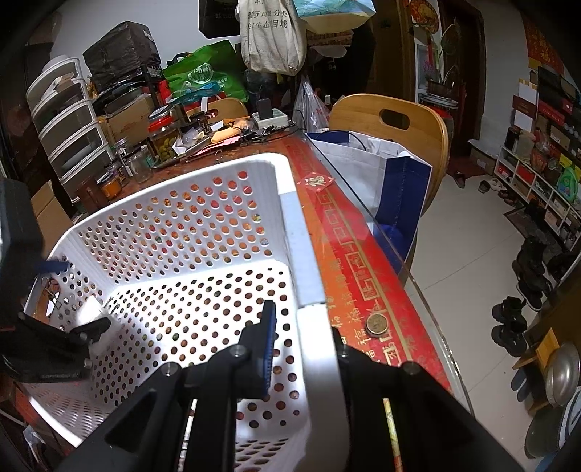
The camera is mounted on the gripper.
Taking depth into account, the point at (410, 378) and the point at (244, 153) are 22.3 inches apart.
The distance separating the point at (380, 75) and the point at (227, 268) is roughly 86.8 inches.
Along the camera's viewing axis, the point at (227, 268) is 9.7 inches out.
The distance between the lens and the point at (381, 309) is 7.8 inches.
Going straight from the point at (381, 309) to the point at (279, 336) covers 4.0 inches.
